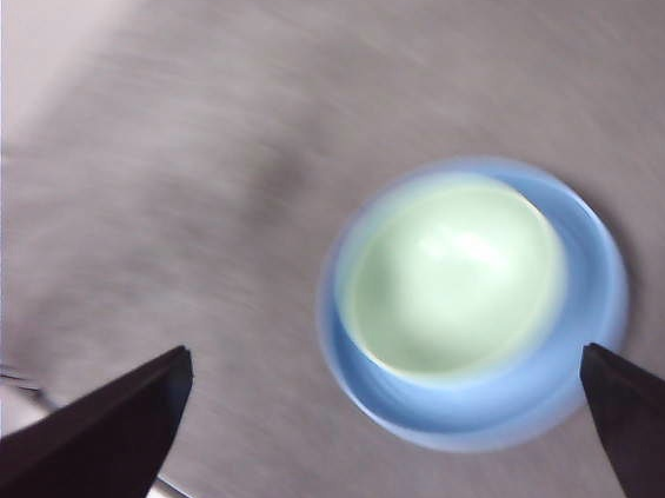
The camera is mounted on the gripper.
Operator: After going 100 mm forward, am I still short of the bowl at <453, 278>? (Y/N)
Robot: Y.
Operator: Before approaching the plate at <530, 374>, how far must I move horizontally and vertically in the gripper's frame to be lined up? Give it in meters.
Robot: Go 0.091 m right and 0.132 m down.
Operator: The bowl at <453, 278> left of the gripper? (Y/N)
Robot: N.
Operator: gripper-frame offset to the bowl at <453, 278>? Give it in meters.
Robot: Move 0.049 m right, 0.096 m down and 0.242 m forward.
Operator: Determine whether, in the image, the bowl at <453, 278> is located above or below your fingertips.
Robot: In the image, the bowl at <453, 278> is above the fingertips.
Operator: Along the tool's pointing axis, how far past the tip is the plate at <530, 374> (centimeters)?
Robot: It's 17.7 cm.
